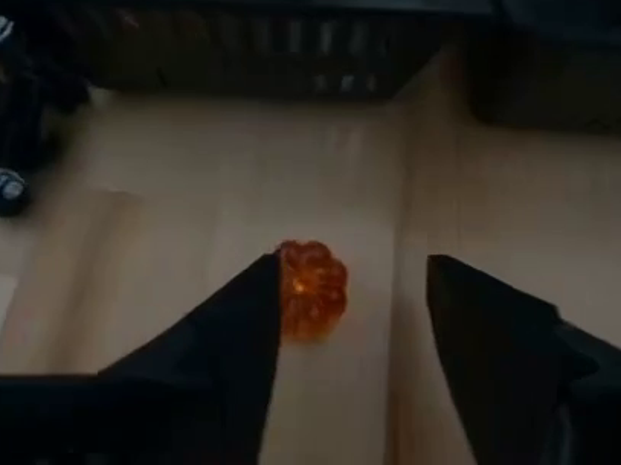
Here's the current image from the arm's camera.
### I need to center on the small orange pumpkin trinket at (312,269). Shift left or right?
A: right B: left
B: left

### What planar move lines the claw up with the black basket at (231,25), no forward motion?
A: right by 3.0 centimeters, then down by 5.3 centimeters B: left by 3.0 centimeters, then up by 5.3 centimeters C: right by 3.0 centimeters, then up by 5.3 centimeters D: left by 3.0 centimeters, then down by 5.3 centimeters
B: left by 3.0 centimeters, then up by 5.3 centimeters

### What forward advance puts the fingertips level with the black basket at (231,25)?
1.7 centimeters

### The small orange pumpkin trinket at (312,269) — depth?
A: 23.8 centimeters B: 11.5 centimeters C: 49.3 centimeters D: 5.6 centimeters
B: 11.5 centimeters

